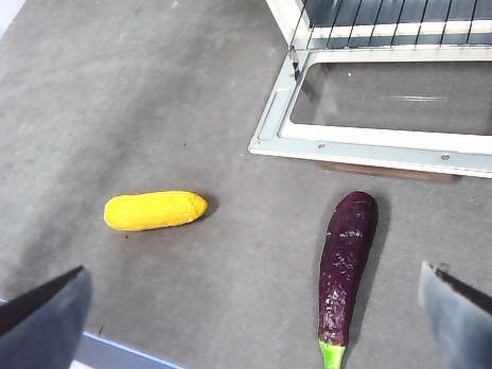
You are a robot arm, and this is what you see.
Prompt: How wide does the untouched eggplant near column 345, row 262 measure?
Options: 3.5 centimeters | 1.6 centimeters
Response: 3.5 centimeters

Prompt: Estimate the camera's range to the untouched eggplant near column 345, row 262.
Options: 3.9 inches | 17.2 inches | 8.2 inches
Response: 17.2 inches

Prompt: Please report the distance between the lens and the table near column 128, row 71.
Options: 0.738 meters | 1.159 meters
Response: 0.738 meters

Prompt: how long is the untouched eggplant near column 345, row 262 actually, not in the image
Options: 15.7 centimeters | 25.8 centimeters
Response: 15.7 centimeters

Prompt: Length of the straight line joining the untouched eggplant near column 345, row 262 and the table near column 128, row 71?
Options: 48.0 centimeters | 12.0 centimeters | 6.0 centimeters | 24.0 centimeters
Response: 48.0 centimeters

